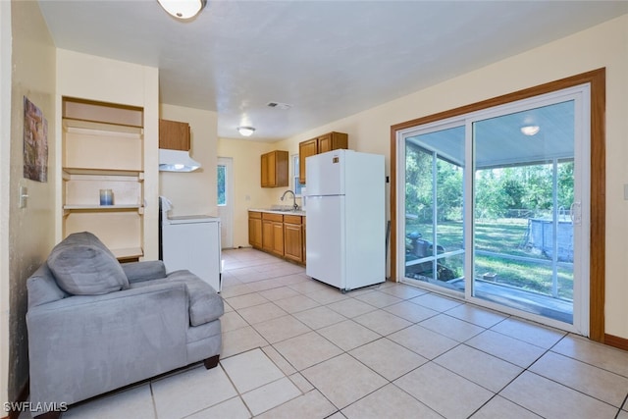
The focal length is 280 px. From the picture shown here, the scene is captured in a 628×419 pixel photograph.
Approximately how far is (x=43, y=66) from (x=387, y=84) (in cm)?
314

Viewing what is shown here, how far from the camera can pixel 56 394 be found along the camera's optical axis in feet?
4.68

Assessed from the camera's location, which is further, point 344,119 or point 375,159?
point 344,119

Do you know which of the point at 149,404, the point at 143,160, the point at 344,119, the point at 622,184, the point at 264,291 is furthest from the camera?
the point at 344,119

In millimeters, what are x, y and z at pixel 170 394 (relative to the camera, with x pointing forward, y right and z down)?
(1650, -833, 1075)

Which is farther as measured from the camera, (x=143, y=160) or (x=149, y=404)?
(x=143, y=160)

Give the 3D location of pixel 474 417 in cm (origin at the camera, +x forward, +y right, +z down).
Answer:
(147, 83, 107)

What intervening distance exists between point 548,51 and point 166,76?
365cm

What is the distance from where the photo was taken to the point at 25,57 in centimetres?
173

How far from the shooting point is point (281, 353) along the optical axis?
2.09m

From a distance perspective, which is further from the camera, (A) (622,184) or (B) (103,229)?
(B) (103,229)

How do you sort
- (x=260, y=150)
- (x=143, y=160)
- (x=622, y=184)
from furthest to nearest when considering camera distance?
(x=260, y=150), (x=143, y=160), (x=622, y=184)

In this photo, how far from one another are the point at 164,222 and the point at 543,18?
380cm

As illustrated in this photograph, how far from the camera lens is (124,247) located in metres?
3.14

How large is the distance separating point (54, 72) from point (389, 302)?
386cm

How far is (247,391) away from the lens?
1.69m

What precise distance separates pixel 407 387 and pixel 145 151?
3.07 m

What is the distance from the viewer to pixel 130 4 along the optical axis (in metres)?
1.95

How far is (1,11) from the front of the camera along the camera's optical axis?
4.66 feet

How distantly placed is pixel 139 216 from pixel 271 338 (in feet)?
6.83

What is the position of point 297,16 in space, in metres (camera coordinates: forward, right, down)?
(2.07, -0.12, -1.41)

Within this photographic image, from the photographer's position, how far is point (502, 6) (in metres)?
1.97

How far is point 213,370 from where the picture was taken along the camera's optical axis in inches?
74.2
